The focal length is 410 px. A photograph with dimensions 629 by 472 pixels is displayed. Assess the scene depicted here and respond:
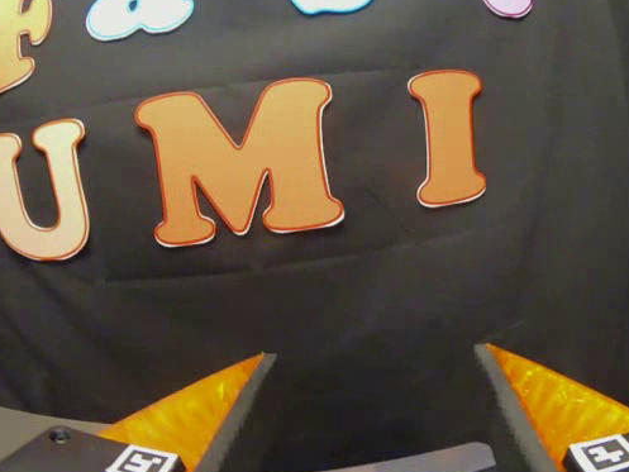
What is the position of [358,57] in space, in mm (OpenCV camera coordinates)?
(81, -411, 762)

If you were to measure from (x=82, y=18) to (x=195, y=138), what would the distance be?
1.451 feet

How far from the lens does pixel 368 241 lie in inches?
32.99

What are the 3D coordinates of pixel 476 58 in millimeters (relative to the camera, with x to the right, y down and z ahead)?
(351, -448, 788)

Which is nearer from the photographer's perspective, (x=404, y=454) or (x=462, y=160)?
(x=462, y=160)

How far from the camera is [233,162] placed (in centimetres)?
77.7

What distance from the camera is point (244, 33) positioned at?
734 mm

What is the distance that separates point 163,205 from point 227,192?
133mm

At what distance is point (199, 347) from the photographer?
856mm

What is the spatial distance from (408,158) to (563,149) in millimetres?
412

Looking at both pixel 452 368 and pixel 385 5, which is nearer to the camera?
pixel 385 5

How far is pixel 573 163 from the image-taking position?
2.812ft

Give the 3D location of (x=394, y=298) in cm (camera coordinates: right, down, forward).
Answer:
(16.7, 15.4, 86.8)

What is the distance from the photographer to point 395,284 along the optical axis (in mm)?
862

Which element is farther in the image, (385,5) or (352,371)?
(352,371)

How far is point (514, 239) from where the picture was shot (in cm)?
87.5

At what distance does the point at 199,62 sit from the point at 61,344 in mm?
809

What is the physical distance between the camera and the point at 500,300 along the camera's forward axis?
90.5 centimetres

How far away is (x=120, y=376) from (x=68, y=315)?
20.0 centimetres

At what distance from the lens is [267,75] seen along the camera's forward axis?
753mm

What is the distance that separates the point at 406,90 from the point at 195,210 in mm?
509
